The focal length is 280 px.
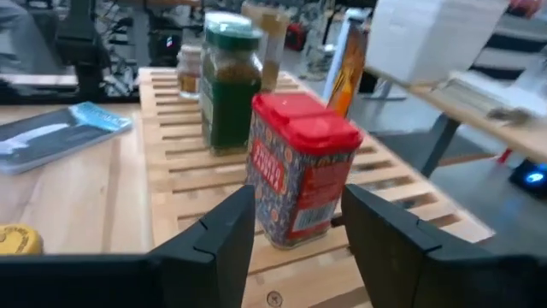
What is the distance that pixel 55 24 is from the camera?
73.09 inches

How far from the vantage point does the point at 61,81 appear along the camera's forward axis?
2.308ft

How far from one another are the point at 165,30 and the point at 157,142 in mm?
2559

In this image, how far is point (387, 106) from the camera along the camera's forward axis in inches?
121.72

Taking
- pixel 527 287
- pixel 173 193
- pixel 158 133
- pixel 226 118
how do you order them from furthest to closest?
pixel 158 133, pixel 226 118, pixel 173 193, pixel 527 287

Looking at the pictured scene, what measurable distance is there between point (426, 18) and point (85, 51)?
0.984 meters

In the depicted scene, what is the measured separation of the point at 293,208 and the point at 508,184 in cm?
269.1

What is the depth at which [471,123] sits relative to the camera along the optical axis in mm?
848

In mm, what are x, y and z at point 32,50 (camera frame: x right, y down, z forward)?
(-1636, -701, 1871)

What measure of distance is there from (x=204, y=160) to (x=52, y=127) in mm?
458

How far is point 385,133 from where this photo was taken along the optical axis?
2.482 m

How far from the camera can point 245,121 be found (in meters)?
0.241

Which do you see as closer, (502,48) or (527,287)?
(527,287)

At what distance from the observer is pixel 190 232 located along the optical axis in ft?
0.221

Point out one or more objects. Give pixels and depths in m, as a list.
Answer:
- red tin (298, 179): 0.150 m

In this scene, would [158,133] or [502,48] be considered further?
[502,48]

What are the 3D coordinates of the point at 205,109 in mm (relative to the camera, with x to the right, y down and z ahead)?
(-60, -40, 248)

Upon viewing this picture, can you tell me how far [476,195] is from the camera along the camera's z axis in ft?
6.316
